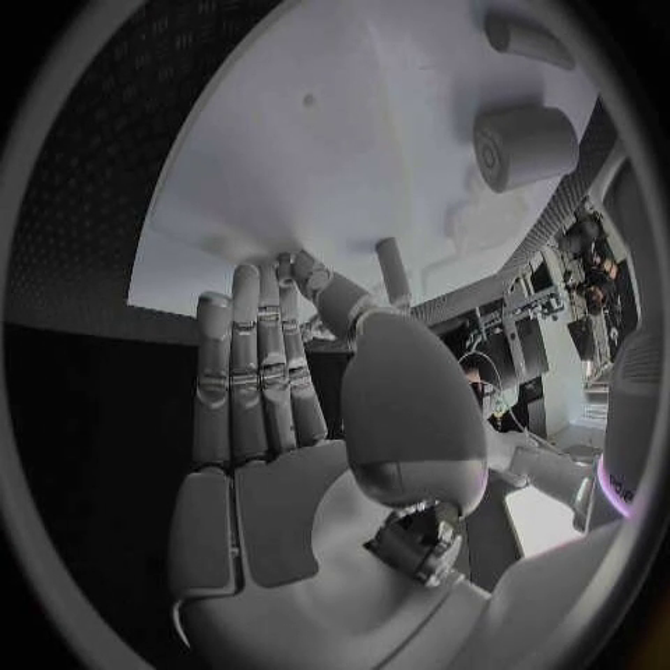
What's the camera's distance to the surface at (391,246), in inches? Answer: Somewhere near 4.7 inches.
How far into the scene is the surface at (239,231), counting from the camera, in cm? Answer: Depth: 9.0 centimeters.
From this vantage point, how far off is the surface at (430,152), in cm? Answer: Roughly 7.1 centimeters from the viewpoint.
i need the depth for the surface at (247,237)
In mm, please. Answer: It's 97 millimeters away.
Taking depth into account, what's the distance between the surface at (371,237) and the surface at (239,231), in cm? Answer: Straight line: 8.7 centimeters.
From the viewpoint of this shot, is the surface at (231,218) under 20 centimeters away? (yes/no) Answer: Yes.
